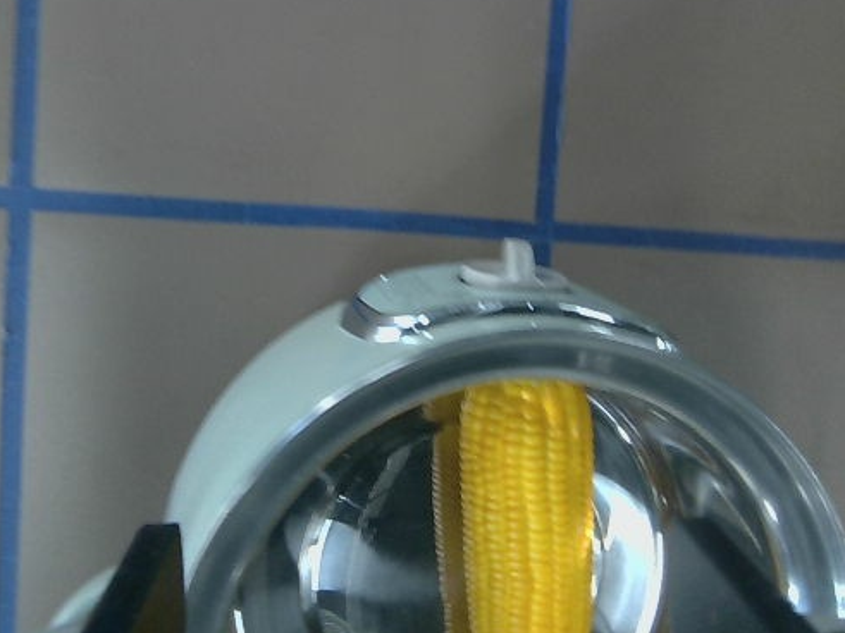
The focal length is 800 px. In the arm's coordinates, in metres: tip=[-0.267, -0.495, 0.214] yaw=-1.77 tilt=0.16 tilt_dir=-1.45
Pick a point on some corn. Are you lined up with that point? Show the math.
Corn: pixel (522, 446)
Going straight down, the gripper lands at: (356, 427)
Offset right in the picture ≈ 0.068 m
Offset up in the picture ≈ -0.021 m
Picture right, in the arm's axes = (cos(yaw), sin(yaw)) = (cos(-1.77), sin(-1.77)) = (-0.198, -0.980)
Picture up, in the arm's axes = (-sin(yaw), cos(yaw)) = (0.980, -0.198)
Move = offset right × picture right + offset up × picture up = 0.068 × (-0.198, -0.980) + (-0.021) × (0.980, -0.198) = (-0.034, -0.062) m
Target = tip + move = (-0.267, -0.495) + (-0.034, -0.062) = (-0.301, -0.557) m
Length of the move = √((-0.034)² + (-0.062)²) = 0.071 m
Lined up (within 0.02 m)? 0.071 ≥ 0.02, so no
